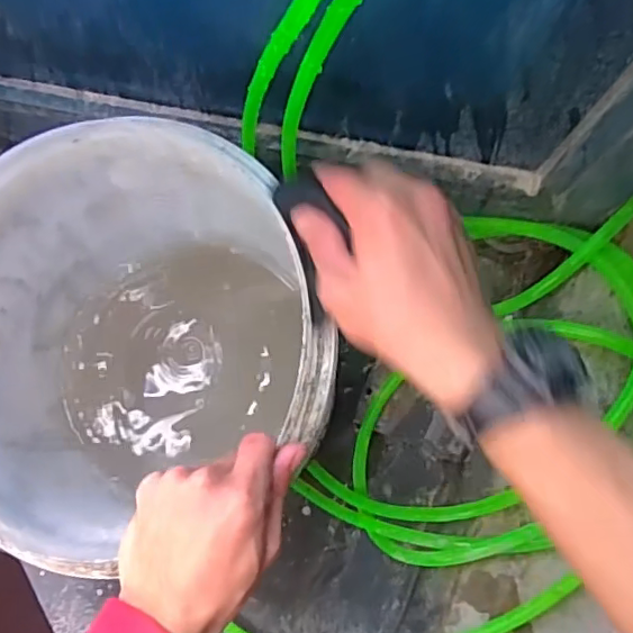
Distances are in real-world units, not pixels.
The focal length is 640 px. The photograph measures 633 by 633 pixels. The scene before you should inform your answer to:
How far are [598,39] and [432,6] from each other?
0.325 ft

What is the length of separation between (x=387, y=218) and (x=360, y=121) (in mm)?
264

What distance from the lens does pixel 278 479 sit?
13.32 inches

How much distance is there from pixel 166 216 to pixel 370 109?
18.6 centimetres

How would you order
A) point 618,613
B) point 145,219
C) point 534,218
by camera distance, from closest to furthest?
point 618,613 → point 145,219 → point 534,218

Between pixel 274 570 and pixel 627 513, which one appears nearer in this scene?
pixel 627 513

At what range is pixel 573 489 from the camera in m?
0.299

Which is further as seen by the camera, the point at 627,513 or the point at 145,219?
the point at 145,219

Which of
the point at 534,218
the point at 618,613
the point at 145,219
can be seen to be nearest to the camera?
the point at 618,613

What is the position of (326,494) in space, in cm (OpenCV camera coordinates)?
(0.6, 18.1, 63.2)

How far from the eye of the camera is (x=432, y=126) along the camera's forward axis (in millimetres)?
551

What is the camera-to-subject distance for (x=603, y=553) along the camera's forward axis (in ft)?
0.959

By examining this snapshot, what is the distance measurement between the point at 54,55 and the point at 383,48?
0.884ft

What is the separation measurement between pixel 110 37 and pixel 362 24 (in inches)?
7.42

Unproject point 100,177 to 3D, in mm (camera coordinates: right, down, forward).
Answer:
(-161, -100, 461)

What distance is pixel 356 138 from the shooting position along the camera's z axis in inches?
23.18

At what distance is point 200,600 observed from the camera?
0.300m

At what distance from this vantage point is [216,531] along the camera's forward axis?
30.3 centimetres

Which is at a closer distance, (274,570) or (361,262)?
(361,262)

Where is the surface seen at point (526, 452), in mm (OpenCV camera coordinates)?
(94, 65, 308)

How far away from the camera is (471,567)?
1.759 ft

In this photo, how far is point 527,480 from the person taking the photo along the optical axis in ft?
1.015

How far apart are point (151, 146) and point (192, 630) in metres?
0.299
